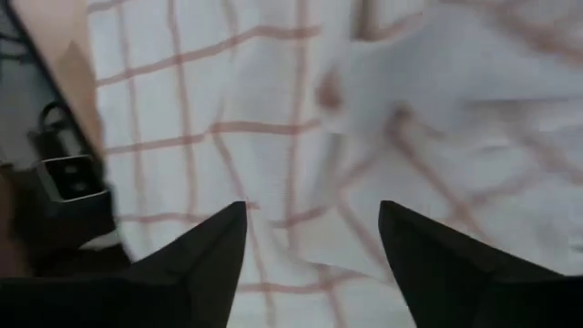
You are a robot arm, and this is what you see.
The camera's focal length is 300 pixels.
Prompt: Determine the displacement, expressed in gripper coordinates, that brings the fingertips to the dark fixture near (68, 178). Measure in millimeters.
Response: In the end effector's own frame, reaching the dark fixture near (68, 178) takes a move of 216 mm to the left, 50 mm down and 153 mm forward.

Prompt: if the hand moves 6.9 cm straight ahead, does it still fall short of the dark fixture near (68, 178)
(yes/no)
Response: Yes.

